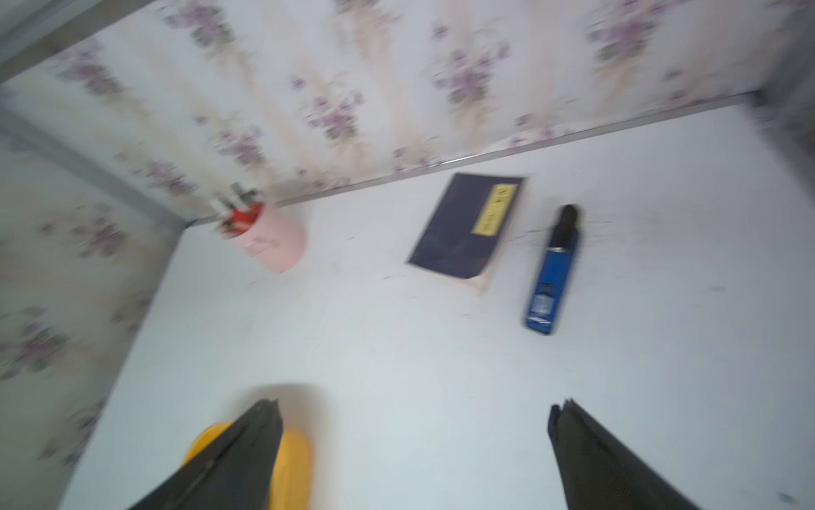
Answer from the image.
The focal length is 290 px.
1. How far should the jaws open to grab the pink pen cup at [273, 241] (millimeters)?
107 mm
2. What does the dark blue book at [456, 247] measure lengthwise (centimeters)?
17.6 cm
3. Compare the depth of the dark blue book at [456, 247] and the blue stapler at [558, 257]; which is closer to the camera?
the blue stapler
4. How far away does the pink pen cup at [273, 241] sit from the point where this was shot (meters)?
0.489 m
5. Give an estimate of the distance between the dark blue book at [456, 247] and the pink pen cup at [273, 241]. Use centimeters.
31.0 cm
